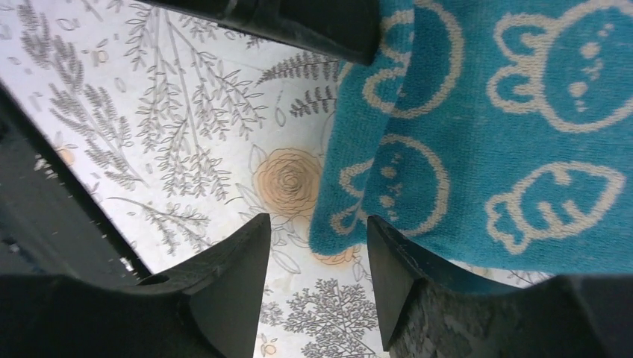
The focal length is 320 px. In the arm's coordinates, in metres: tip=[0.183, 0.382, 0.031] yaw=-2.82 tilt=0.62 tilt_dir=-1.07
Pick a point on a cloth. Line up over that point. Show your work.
Cloth: at (480, 151)
Where the gripper would land: (317, 220)
Error right in the picture ≈ 0.070 m
Error up in the picture ≈ 0.033 m
Picture right, in the arm's axes = (cos(yaw), sin(yaw)) = (cos(-2.82), sin(-2.82)) = (-0.949, -0.316)
Picture up, in the arm's axes = (-sin(yaw), cos(yaw)) = (0.316, -0.949)
Move = error right × picture right + error up × picture up = 0.070 × (-0.949, -0.316) + 0.033 × (0.316, -0.949) = (-0.056, -0.053) m
Target = tip + move = (0.183, 0.382) + (-0.056, -0.053) = (0.127, 0.329) m
Length of the move = √((-0.056)² + (-0.053)²) = 0.077 m
Already lined up (within 0.02 m)? 0.077 ≥ 0.02, so no
